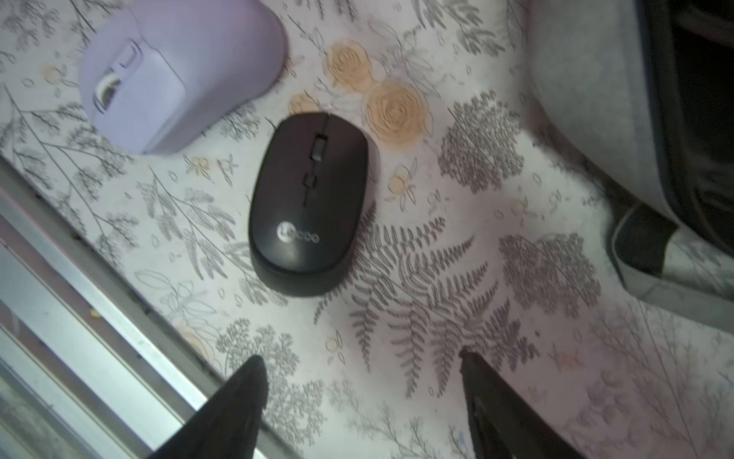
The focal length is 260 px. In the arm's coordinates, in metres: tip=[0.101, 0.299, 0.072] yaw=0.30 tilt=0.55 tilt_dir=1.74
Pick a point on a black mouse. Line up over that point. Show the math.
Black mouse: pixel (310, 203)
Where the gripper would land: (355, 325)
Error right in the picture ≈ -0.026 m
Error up in the picture ≈ 0.065 m
Picture right, in the arm's axes = (cos(yaw), sin(yaw)) = (cos(0.30), sin(0.30)) = (0.955, 0.296)
Picture up, in the arm's axes = (-sin(yaw), cos(yaw)) = (-0.296, 0.955)
Move = error right * picture right + error up * picture up = -0.026 * (0.955, 0.296) + 0.065 * (-0.296, 0.955) = (-0.044, 0.054) m
Goal = tip + move = (0.101, 0.299) + (-0.044, 0.054) = (0.057, 0.353) m
Distance to move = sqrt((-0.044)^2 + 0.054^2) = 0.070 m
Lined up before the move (within 0.02 m)? 0.070 >= 0.02, so no
